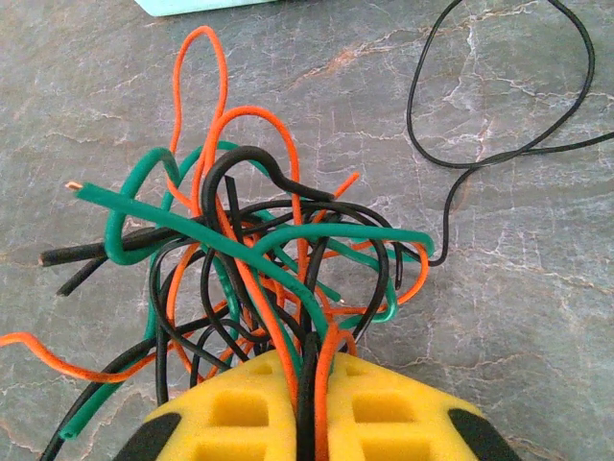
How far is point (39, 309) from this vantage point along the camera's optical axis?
0.751 feet

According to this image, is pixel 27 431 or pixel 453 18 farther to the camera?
pixel 27 431

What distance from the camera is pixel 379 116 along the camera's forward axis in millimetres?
172

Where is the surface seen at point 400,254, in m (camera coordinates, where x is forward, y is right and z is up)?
(0.139, 0.033, -0.010)

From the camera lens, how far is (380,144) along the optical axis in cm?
16.7

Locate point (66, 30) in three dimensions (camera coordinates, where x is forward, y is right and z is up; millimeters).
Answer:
(344, -226, 182)

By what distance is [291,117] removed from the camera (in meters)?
0.194

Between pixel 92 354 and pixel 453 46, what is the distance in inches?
9.30

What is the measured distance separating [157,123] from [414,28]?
163 millimetres

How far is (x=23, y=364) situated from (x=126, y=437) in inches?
3.81

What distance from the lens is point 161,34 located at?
0.273 meters

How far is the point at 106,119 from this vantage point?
0.266 metres

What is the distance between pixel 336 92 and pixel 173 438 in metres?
0.167

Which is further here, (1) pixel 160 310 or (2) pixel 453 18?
(2) pixel 453 18

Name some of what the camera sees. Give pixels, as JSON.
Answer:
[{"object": "cables", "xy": [259, 240]}]

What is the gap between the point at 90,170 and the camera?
0.255 metres

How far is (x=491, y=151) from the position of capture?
5.73 inches

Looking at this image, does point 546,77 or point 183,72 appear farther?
point 183,72
